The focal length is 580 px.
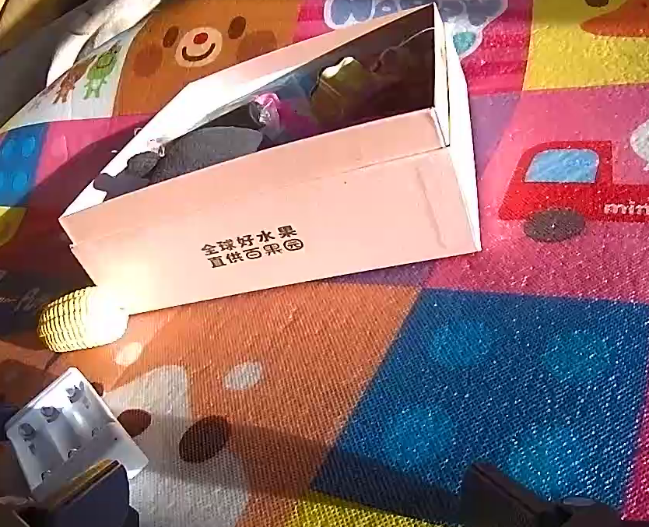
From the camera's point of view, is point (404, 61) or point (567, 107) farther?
point (404, 61)

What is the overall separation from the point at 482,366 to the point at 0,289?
40.7cm

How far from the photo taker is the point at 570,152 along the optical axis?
0.286 meters

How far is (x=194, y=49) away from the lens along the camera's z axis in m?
0.511

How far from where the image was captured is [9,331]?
36.2 centimetres

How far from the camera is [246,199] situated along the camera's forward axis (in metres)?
0.248

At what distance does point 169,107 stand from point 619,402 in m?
0.342

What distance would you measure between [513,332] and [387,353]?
0.048m

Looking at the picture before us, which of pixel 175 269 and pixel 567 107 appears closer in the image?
pixel 175 269

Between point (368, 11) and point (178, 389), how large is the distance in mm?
352

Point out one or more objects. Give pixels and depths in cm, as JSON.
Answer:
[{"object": "white box", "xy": [286, 242], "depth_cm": 25.8}, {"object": "charger", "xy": [68, 437], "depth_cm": 21.5}]

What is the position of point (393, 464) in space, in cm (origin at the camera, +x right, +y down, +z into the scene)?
(2.2, 6.3, 17.4)

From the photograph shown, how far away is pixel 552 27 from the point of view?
1.260 ft

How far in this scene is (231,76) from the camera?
415 mm

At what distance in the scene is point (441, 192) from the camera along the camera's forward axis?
0.229 meters

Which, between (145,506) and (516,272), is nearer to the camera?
(145,506)

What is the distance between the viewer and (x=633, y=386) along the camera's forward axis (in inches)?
6.38

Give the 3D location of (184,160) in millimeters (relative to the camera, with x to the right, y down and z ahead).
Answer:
(-67, -51, 274)
